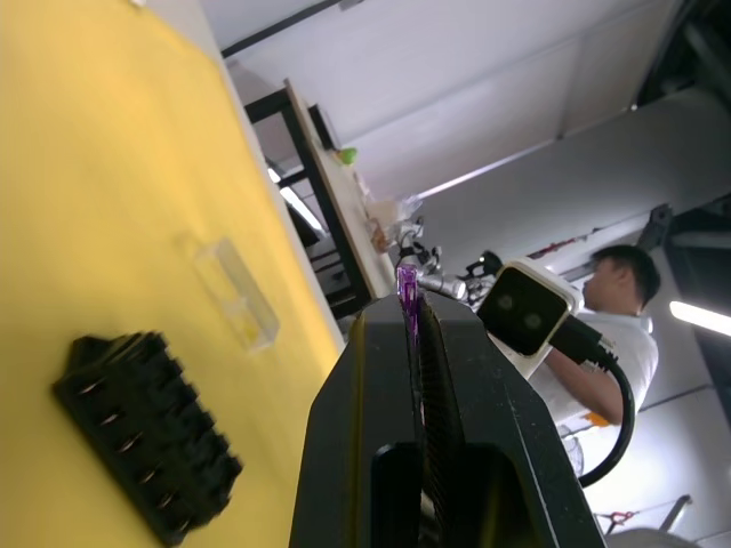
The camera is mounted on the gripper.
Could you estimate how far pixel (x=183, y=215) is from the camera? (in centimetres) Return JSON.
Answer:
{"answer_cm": 34.5}
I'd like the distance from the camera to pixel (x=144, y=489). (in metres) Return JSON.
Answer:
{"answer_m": 0.190}
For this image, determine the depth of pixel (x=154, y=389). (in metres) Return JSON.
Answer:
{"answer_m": 0.192}
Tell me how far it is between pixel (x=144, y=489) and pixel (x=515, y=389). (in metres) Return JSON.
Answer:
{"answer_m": 0.187}
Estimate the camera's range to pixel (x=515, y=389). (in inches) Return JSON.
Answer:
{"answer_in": 2.5}
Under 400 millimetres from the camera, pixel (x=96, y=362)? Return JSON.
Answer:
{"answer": true}
